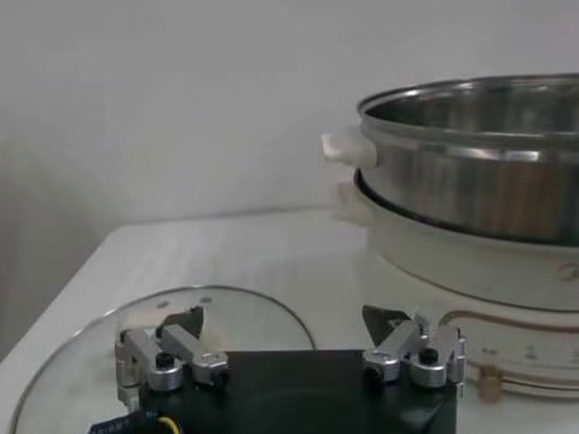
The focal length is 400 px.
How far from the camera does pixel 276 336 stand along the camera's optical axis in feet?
1.383

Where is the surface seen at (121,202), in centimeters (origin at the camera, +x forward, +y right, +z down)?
(70.7, -30.9, -2.6)

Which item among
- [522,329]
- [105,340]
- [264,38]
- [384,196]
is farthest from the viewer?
[264,38]

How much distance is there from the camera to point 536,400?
337 mm

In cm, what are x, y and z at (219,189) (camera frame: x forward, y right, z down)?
(70.6, -12.7, -4.9)

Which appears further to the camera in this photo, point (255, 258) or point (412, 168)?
point (255, 258)

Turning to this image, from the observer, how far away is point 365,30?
0.608m

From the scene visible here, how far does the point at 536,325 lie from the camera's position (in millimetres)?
294

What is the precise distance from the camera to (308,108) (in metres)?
0.653

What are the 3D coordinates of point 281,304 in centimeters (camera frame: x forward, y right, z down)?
(46.5, -1.1, 10.2)

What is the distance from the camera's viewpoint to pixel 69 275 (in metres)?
0.763

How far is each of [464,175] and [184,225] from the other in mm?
526

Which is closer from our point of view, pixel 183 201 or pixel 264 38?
pixel 264 38

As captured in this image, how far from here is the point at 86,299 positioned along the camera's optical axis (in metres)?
0.507

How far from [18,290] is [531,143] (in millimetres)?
897

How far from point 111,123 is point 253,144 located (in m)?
0.241

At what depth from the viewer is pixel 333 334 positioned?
1.394 feet

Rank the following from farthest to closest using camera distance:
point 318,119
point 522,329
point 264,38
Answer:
point 318,119 → point 264,38 → point 522,329

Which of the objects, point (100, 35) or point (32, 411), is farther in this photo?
point (100, 35)

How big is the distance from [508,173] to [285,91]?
444mm

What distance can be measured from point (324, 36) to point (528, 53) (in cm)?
31.7

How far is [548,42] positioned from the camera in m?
0.628

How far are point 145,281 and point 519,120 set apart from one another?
1.672ft
